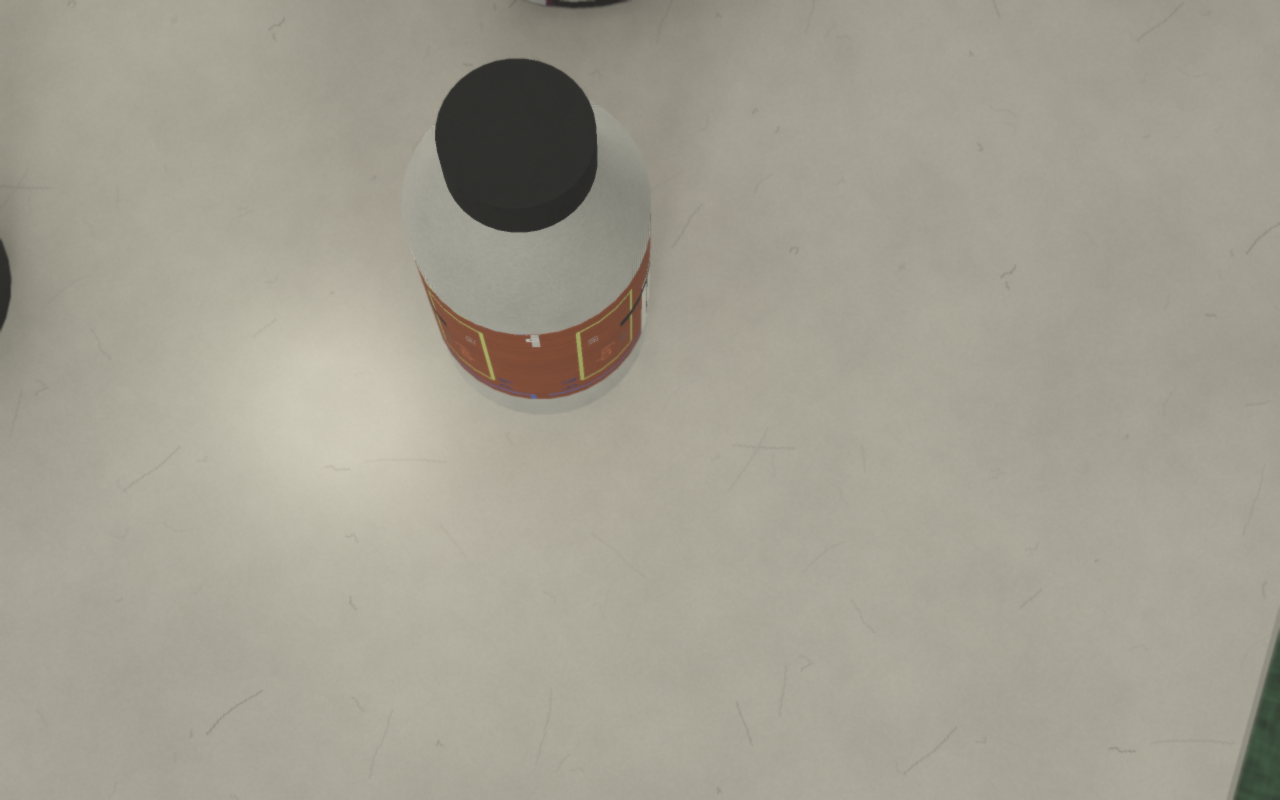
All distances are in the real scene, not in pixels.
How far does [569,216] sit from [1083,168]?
16.7 cm

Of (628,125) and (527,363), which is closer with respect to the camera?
(527,363)

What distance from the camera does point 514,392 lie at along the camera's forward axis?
1.383 feet

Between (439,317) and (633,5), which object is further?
(633,5)

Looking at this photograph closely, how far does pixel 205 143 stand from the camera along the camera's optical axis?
0.457 meters

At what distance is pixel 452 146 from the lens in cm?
33.6

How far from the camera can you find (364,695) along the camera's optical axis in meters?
0.422

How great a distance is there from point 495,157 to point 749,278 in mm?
126

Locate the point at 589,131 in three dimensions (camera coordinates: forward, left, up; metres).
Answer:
(0.336, 0.009, 0.050)

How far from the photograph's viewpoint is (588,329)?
0.382 meters

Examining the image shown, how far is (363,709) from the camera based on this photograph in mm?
422

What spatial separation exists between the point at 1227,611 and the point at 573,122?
204 mm

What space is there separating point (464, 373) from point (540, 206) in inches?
4.19

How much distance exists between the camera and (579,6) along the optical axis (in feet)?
1.511

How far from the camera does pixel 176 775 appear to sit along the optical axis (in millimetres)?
418

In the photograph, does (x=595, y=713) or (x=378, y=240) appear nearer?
(x=595, y=713)

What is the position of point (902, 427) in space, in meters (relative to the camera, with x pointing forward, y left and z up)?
(0.439, -0.064, -0.007)

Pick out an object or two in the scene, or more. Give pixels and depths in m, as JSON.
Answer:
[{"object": "bottle", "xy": [531, 237], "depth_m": 0.348}]
